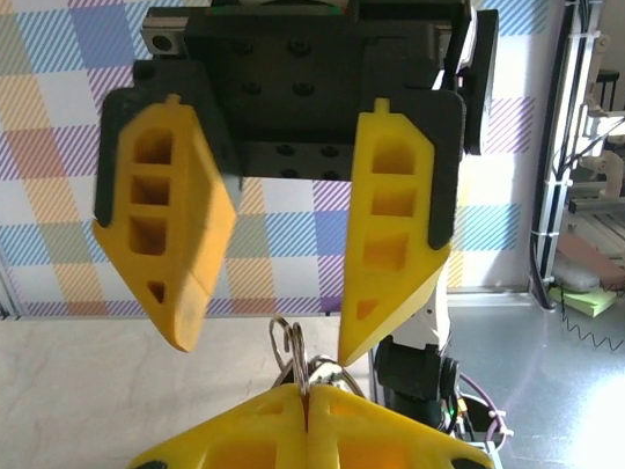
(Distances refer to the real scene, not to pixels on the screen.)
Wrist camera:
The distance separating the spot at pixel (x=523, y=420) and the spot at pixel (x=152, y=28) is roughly 60.3 cm.
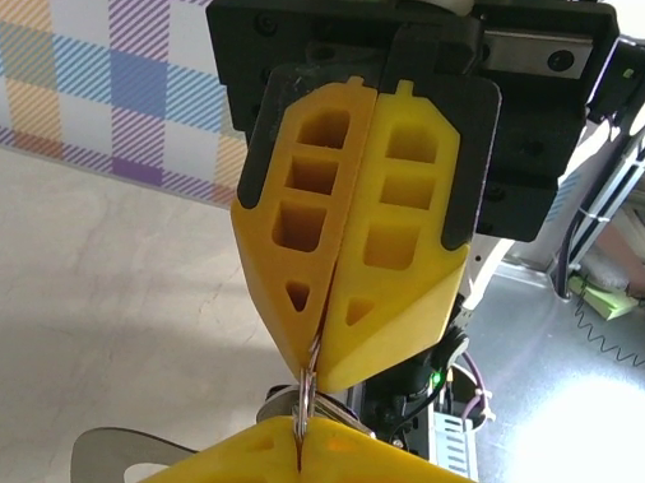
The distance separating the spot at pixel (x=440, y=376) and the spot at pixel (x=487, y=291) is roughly 26.8 cm.
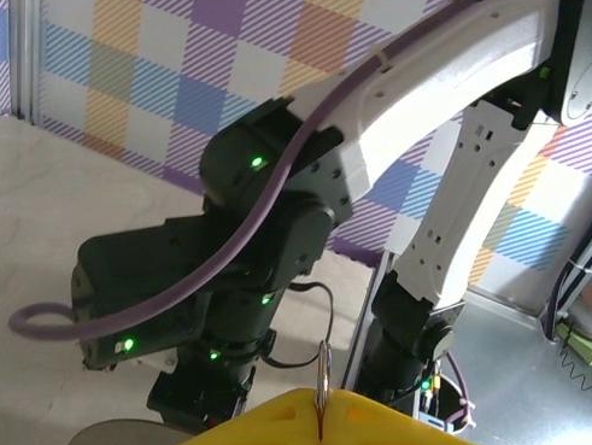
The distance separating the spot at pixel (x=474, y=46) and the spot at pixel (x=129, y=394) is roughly 41.3 cm.
